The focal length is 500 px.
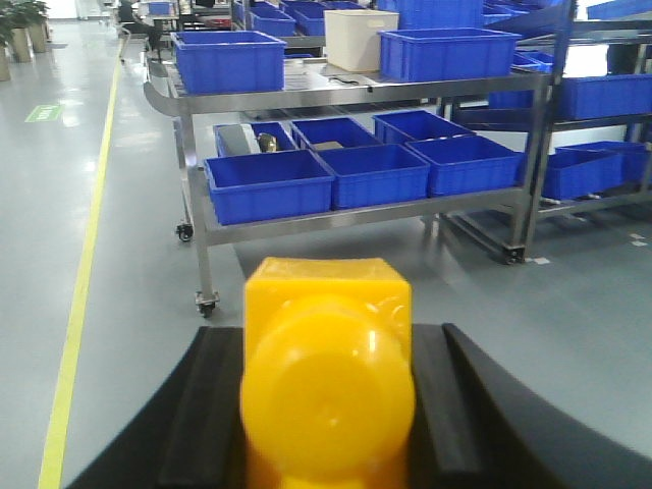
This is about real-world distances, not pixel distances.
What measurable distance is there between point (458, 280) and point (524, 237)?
0.383m

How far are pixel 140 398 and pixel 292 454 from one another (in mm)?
1676

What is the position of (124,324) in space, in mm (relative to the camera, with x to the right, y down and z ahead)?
(-767, 369, 1946)

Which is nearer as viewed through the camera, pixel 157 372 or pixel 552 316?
pixel 157 372

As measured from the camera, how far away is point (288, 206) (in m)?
1.901

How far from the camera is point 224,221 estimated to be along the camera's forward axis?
1.849 m

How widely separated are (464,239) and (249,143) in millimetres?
1191

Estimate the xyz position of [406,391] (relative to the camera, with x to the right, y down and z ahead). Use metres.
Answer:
(0.014, 0.027, 0.084)

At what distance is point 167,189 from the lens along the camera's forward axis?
325.7 cm

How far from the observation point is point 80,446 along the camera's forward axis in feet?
4.686

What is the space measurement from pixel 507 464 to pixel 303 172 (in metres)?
2.120

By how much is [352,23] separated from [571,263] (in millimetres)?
1474

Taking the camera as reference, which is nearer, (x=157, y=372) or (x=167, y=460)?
(x=167, y=460)

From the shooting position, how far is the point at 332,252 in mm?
2442

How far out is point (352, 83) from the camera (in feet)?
6.131

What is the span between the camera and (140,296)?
6.932 feet

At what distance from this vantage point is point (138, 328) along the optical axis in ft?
6.288

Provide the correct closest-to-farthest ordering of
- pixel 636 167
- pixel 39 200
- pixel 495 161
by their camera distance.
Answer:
1. pixel 495 161
2. pixel 636 167
3. pixel 39 200

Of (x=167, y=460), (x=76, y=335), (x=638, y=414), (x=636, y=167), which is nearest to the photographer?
(x=167, y=460)

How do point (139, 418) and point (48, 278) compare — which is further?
point (48, 278)

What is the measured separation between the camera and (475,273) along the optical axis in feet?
7.502

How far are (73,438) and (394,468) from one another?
5.410ft

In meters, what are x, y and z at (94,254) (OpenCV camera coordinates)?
(-1.122, 0.126, 2.472)
